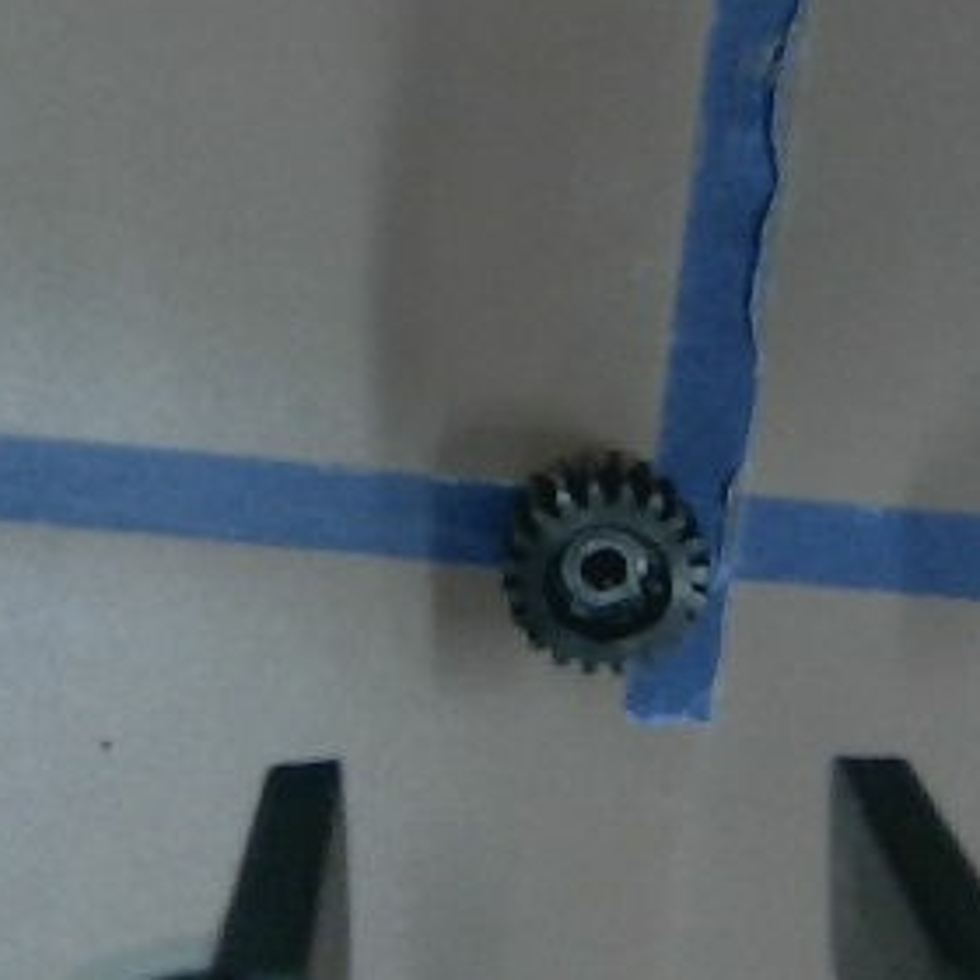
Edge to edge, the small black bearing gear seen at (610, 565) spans 0.021 metres.
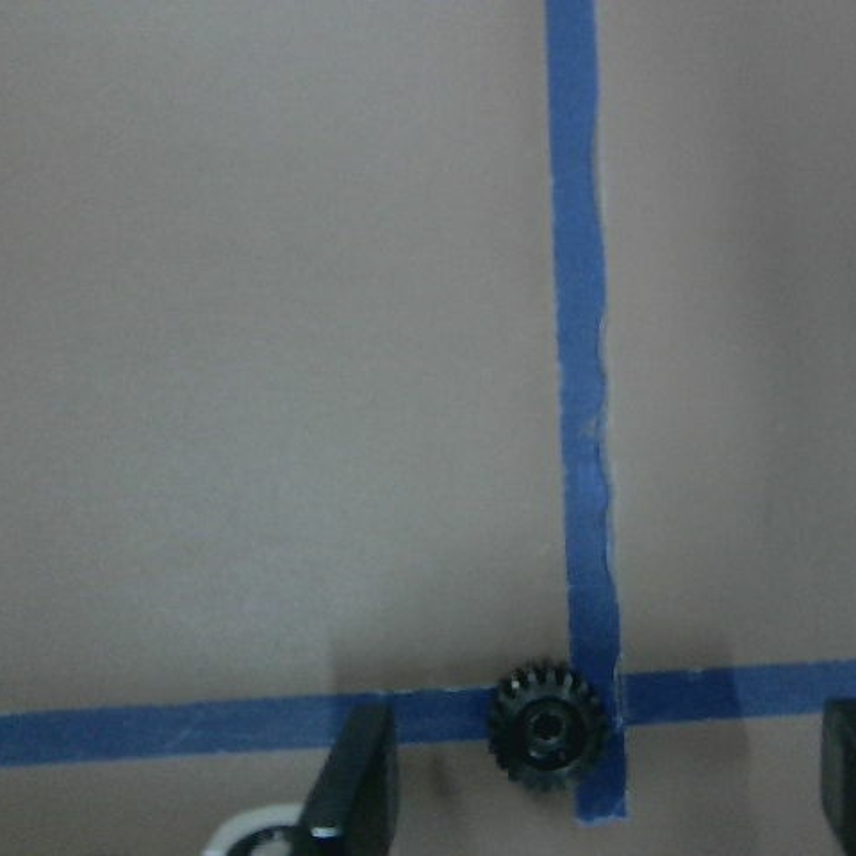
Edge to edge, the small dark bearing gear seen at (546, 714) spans 0.022 metres.
